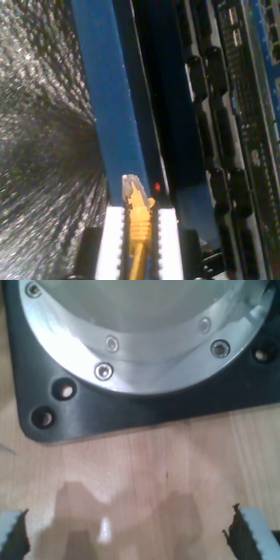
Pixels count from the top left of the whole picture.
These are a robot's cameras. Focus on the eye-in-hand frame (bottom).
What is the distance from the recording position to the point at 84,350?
166mm

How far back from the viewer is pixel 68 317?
6.00 inches

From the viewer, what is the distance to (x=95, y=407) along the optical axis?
17.3 centimetres

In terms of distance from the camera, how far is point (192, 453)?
0.565 feet

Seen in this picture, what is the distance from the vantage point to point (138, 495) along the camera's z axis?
0.564 feet

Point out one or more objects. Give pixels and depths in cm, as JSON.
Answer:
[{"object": "pale wooden tabletop", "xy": [142, 473], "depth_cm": 17.3}]

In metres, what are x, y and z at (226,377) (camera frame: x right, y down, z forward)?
(0.041, -0.020, 0.170)

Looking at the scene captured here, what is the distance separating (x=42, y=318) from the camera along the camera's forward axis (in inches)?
6.66

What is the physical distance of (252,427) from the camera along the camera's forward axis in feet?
0.563

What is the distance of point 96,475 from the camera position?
0.573 ft

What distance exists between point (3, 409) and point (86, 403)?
0.045m

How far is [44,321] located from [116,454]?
0.072 meters

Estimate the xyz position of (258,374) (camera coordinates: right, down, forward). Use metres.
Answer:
(0.055, -0.021, 0.169)

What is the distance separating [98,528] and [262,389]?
0.102 metres
